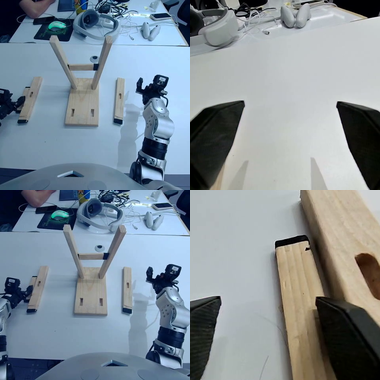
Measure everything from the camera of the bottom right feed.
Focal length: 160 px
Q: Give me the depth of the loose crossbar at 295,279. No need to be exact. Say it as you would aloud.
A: Twelve centimetres
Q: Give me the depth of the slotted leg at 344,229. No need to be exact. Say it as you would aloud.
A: Twelve centimetres
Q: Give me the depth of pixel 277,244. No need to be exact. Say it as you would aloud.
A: Fourteen centimetres
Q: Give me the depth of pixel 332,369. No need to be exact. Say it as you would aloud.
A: Eight centimetres
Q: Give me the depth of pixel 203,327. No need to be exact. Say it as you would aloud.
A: Seven centimetres
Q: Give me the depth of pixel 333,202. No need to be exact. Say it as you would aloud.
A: Fourteen centimetres
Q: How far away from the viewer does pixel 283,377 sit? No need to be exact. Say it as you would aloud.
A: Nine centimetres
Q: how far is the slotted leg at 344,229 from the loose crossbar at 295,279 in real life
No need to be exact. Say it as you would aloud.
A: Five centimetres
